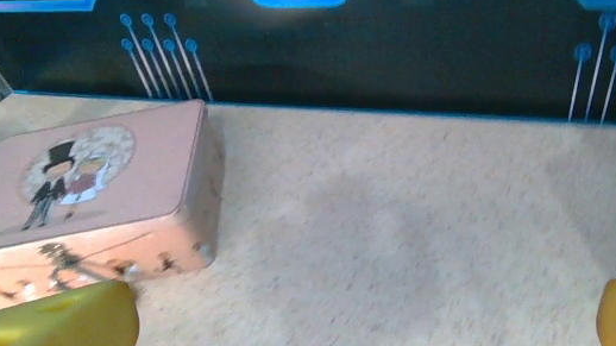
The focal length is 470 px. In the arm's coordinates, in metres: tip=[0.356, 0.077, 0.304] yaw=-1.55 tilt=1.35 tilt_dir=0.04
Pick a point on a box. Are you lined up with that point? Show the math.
Box: pixel (90, 187)
Going straight down, the gripper lands: below the picture
Offset right in the picture ~ -0.290 m
Offset up in the picture ~ 0.265 m
Picture right, in the arm's axes = (cos(yaw), sin(yaw)) = (cos(-1.55), sin(-1.55)) = (0.021, -1.000)
Picture up, in the arm's axes = (-sin(yaw), cos(yaw)) = (1.000, 0.021)
Move = offset right * picture right + offset up * picture up = -0.290 * (0.021, -1.000) + 0.265 * (1.000, 0.021) = (0.259, 0.296) m
New position = tip + move = (0.356, 0.077) + (0.259, 0.296) = (0.615, 0.373) m
Length of the move = sqrt(0.259**2 + 0.296**2) = 0.393 m
Lined up (within 0.02 m)? 0.393 >= 0.02, so no
